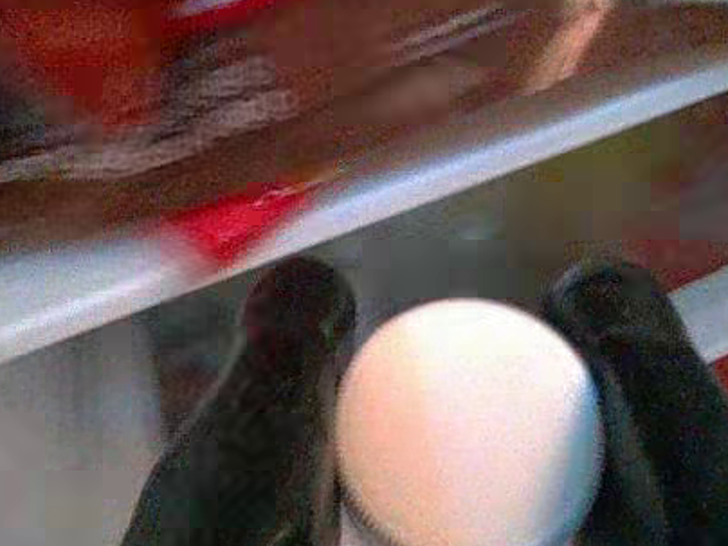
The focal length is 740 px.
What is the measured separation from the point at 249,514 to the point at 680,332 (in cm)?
5.1

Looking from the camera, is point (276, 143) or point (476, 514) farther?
point (276, 143)

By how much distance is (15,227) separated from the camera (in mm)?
118

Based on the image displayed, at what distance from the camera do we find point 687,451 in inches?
2.48

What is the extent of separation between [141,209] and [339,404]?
0.054 metres

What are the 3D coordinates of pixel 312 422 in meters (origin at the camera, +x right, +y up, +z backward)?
(-0.005, -0.014, -0.071)

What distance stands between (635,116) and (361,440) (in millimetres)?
85

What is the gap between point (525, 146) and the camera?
124mm

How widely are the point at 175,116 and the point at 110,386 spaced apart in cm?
17.5

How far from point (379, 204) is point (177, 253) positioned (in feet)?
0.109

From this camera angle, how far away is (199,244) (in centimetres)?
11.3

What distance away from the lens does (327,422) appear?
0.240ft

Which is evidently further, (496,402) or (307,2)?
(307,2)

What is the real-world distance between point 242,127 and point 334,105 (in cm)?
1.4

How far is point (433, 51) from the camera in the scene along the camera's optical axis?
11.2cm

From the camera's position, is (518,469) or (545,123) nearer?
(518,469)

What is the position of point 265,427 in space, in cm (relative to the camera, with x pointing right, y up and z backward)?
(-0.9, -1.4, -6.8)

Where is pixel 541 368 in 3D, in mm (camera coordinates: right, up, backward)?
(19, -10, -77)

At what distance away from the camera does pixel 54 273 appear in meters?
0.119

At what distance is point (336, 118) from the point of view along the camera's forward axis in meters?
0.112

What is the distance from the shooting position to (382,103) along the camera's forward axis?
4.42 inches
